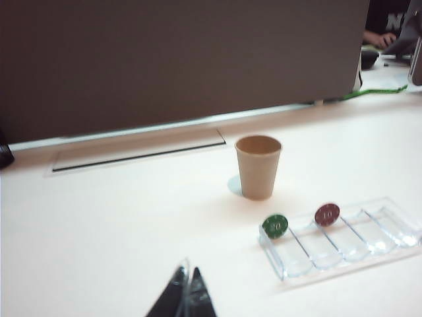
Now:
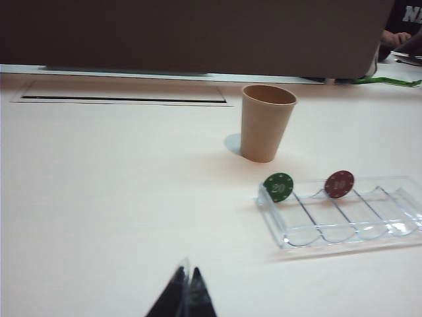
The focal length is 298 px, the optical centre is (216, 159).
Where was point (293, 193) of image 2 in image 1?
[288, 228]
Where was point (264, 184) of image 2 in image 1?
[262, 226]
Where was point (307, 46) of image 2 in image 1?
[292, 78]
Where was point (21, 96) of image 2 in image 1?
[52, 170]
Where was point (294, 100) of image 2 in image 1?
[280, 147]
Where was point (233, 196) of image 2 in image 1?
[239, 238]
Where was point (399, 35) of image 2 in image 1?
[385, 37]
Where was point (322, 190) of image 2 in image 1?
[313, 221]
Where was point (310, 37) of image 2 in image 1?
[293, 71]
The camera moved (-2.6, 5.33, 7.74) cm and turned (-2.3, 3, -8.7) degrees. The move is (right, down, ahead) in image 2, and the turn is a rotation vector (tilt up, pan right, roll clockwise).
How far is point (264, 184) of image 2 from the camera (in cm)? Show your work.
In image 1: (262, 226)
Lens distortion: small
With the camera's turn undone = (262, 226) rotated by (2.3, -3, 8.7) degrees = (236, 218)
Shift in y = 218 − 184 = 34 px
Pixels from centre = 218 − 159 = 59 px
Depth = (focal length × move down − pixels from centre × move ahead) ÷ shift = (298 × 5.33 − 59 × 7.74) ÷ 34 = (1588.34 − 456.66) ÷ 34 = 1131.68 ÷ 34 = 33.3 cm
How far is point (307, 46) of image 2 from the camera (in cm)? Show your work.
In image 1: (292, 78)
Lens distortion: small
With the camera's turn undone = (292, 78) rotated by (2.3, -3, 8.7) degrees = (289, 77)
Shift in y = 77 − 46 = 31 px
Pixels from centre = 77 − 159 = -82 px
Depth = (focal length × move down − pixels from centre × move ahead) ÷ shift = (298 × 5.33 − (-82) × 7.74) ÷ 31 = (1588.34 − (-634.68)) ÷ 31 = 2223.02 ÷ 31 = 71.7 cm
